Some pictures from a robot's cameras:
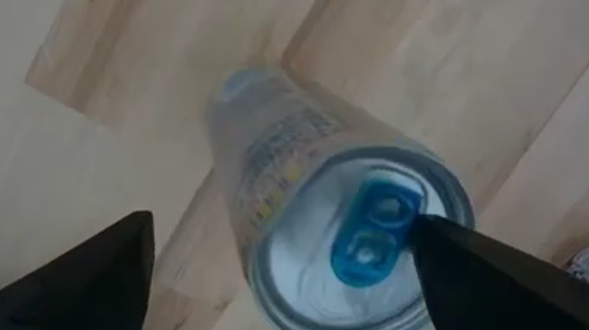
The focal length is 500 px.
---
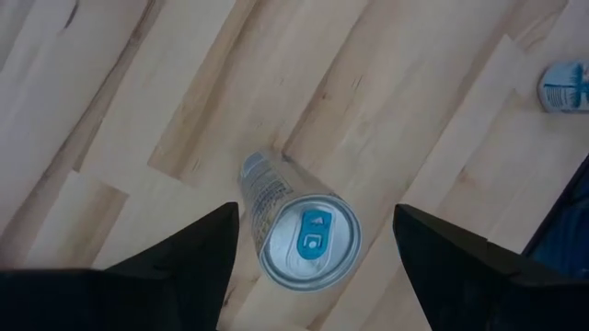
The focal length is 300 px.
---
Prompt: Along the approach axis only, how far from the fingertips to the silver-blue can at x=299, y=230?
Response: Approx. 0.026 metres.

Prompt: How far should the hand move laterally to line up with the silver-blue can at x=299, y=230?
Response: 0.009 metres to the left.

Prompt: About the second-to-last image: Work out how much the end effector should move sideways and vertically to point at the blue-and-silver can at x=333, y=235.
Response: 0.008 metres to the right; 0.001 metres up.

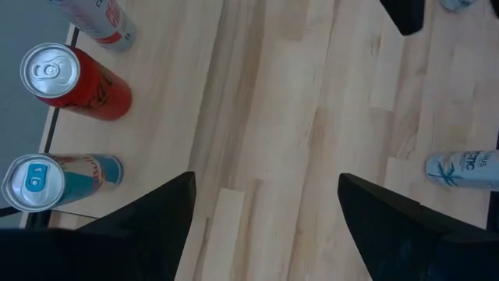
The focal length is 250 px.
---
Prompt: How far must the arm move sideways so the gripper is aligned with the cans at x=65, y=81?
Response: 0.191 metres to the left.

